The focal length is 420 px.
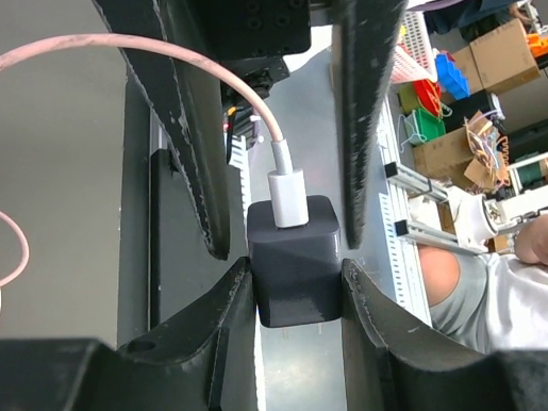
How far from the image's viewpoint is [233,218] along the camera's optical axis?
19.67 inches

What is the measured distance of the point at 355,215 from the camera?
0.13 m

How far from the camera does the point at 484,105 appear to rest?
3.59m

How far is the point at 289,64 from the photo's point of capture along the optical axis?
16.65 inches

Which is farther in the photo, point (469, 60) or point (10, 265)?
point (469, 60)

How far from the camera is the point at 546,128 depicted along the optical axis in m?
4.13

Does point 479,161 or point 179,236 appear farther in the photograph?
point 479,161

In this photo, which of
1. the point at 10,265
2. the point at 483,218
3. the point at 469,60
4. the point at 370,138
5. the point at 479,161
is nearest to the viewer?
the point at 370,138

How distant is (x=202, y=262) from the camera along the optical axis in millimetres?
452

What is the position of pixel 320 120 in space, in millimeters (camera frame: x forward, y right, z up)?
(732, 83, 148)

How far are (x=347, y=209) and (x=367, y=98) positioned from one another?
0.03 meters

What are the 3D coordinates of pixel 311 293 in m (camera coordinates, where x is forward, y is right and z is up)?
(0.127, 0.012, -0.027)

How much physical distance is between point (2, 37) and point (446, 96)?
405.3 cm

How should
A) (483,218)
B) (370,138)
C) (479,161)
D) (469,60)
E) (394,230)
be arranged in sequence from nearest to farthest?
(370,138)
(394,230)
(483,218)
(479,161)
(469,60)

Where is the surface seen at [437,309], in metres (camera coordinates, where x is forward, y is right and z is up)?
(0.932, 0.378, -0.239)

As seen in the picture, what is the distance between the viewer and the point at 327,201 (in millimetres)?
136

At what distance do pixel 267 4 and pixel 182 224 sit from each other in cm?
33.6

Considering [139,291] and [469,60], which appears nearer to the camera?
[139,291]

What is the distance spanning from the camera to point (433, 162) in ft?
10.02

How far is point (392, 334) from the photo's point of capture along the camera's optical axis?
0.08 meters

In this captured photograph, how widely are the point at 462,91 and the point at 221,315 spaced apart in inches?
168.18

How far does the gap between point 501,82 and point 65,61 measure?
13.697ft

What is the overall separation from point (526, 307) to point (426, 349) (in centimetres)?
103.9
